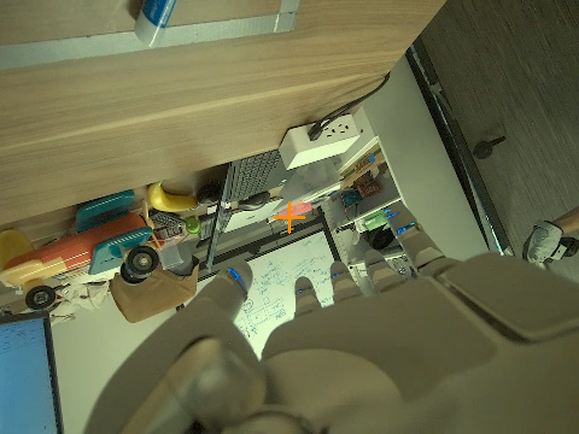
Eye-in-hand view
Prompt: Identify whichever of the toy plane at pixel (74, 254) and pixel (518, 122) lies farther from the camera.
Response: Pixel (518, 122).

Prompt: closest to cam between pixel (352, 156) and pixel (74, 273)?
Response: I'd say pixel (74, 273).

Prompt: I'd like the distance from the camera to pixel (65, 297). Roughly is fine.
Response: About 4 feet.

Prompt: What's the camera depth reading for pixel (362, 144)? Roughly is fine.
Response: Estimated at 5 feet.

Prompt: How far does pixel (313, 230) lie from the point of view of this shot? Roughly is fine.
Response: The camera is 7 feet from pixel (313, 230).

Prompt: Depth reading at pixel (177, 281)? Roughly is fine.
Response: That's 6 feet.

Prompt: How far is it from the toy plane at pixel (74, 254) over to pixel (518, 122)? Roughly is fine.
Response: I get 6 feet.

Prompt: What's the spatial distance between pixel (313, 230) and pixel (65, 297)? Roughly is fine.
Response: About 5 feet apart.

